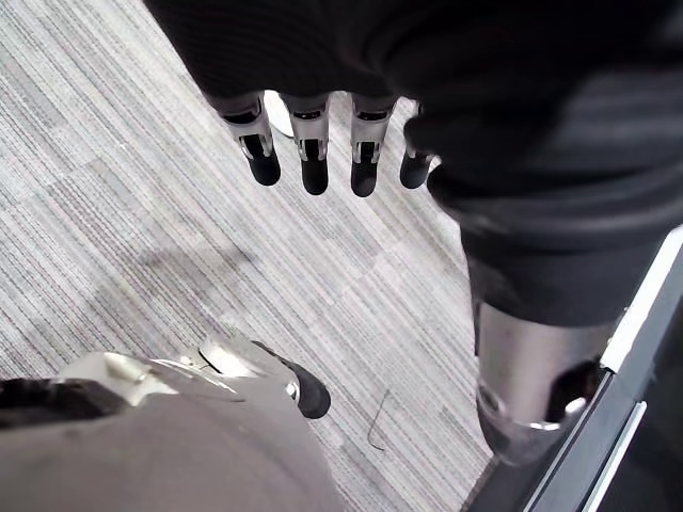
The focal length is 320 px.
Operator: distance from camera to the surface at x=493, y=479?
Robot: 0.630m
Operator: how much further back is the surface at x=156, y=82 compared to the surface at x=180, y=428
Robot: 0.491m
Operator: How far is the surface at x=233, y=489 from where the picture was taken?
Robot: 0.106m
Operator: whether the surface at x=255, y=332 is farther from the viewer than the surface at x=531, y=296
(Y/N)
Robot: Y
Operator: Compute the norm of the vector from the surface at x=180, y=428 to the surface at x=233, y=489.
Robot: 0.031m
